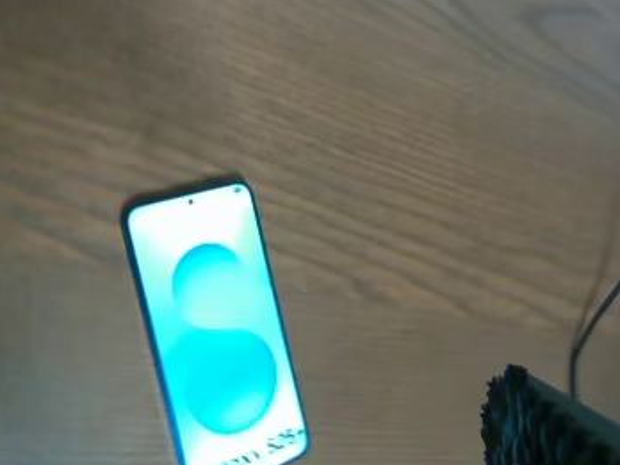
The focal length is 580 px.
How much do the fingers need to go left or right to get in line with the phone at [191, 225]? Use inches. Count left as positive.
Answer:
+0.7
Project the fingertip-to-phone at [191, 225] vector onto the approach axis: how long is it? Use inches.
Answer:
7.7
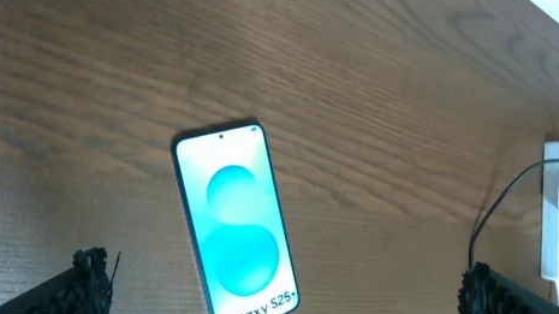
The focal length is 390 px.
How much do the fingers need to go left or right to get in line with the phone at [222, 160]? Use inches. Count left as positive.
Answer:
+1.8
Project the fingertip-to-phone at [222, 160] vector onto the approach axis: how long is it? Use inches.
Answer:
7.5
